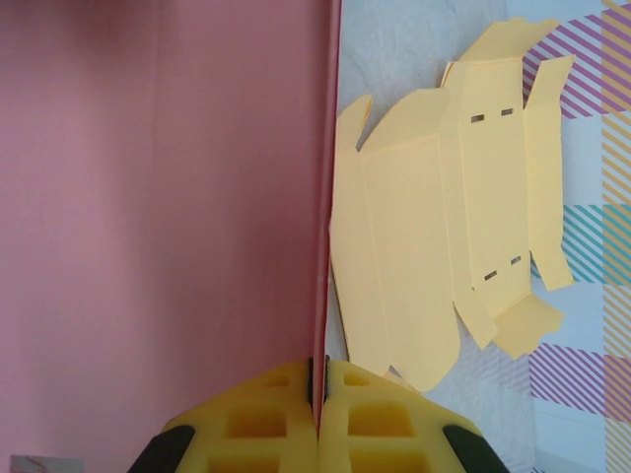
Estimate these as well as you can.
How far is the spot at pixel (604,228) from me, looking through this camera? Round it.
approx. 15in

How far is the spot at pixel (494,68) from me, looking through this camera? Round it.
approx. 13in

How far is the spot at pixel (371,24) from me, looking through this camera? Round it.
approx. 9in

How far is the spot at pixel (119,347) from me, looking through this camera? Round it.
approx. 5in

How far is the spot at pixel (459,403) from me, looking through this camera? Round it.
approx. 14in

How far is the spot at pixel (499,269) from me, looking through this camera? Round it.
approx. 15in

